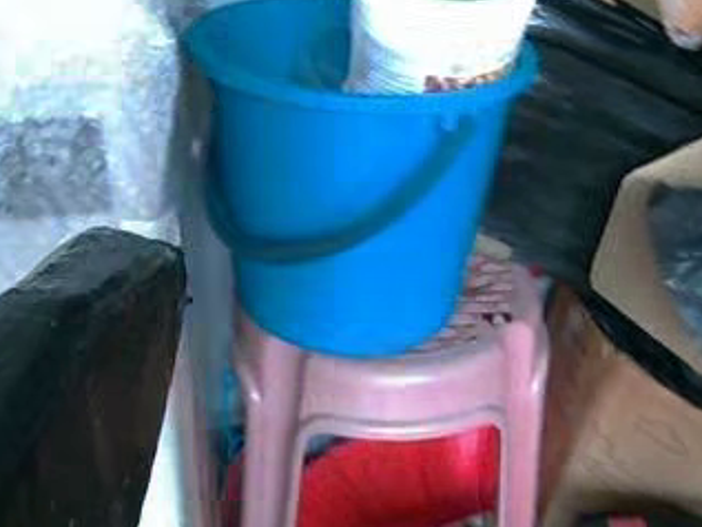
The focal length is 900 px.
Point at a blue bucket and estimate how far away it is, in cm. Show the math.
Pixel: (368, 240)
Edges: (212, 139), (478, 215)
Apparent span = sqrt((478 - 212)^2 + (215 - 139)^2) = 277 px
Physical span: about 21.8 cm
Distance = focal length * physical span / apparent span = 900 * 21.8 / 277 = 70.8 cm
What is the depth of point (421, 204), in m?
0.673
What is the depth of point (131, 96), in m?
0.405
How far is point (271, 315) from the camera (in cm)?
74.7
